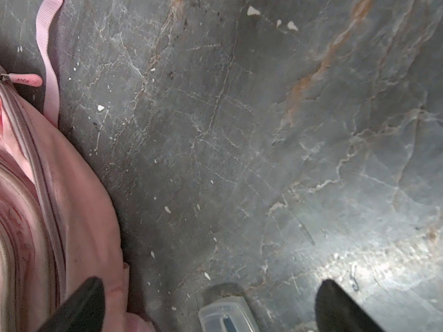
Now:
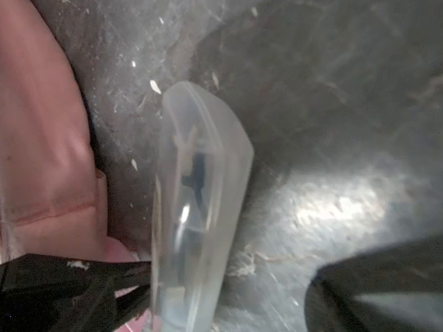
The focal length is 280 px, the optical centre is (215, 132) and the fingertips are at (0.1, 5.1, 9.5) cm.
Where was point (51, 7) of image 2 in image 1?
[100, 165]
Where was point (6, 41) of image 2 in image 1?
[76, 189]
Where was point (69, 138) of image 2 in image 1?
[108, 243]
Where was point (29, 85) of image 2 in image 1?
[88, 213]
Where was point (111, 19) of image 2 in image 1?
[142, 176]
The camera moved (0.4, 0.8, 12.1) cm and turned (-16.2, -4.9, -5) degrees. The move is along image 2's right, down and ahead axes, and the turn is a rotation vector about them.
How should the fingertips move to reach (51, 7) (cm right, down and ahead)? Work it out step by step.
Same point in image 1: (100, 165)
Lens distortion: small
Without the rotation = (100, 165) rotated by (16.2, 4.9, 5) degrees = (127, 77)
Parallax in x = 127 − 51 = 76 px
Pixels from centre = 127 − 215 = -88 px
Depth = (focal length × move right − pixels from centre × move ahead) ÷ parallax = (280 × 0.4 − (-88) × 12.1) ÷ 76 = (112 − (-1064.8)) ÷ 76 = 1176.8 ÷ 76 = 15.5 cm
Right of the camera ≈ -9.2 cm
Down from the camera ≈ -6.4 cm
From the fingertips = (right, down, depth) − fingertips = (-9.2, -6.4, 15.5) − (0.1, 5.1, 9.5) = (-9.3, -11.5, 6.0) cm
Between the fingers? no
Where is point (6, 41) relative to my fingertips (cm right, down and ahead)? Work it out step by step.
Same point in image 1: (76, 189)
Lens distortion: small
Without the rotation = (76, 189) rotated by (16.2, 4.9, 5) degrees = (105, 98)
Parallax in x = 105 − 6 = 99 px
Pixels from centre = 105 − 215 = -110 px
Depth = (focal length × move right − pixels from centre × move ahead) ÷ parallax = (280 × 0.4 − (-110) × 12.1) ÷ 99 = (112 − (-1331)) ÷ 99 = 1443 ÷ 99 = 14.6 cm
Right of the camera ≈ -10.9 cm
Down from the camera ≈ -4.4 cm
From the fingertips = (right, down, depth) − fingertips = (-10.9, -4.4, 14.6) − (0.1, 5.1, 9.5) = (-11.0, -9.5, 5.1) cm
Between the fingers? no
